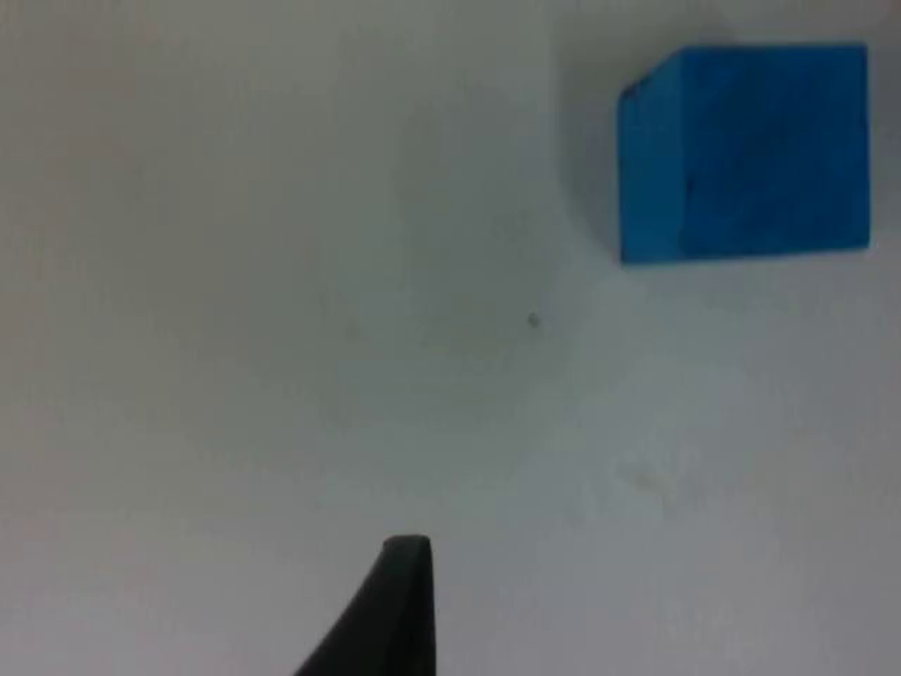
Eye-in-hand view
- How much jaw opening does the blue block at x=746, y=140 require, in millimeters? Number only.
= 66
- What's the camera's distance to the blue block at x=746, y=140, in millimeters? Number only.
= 203
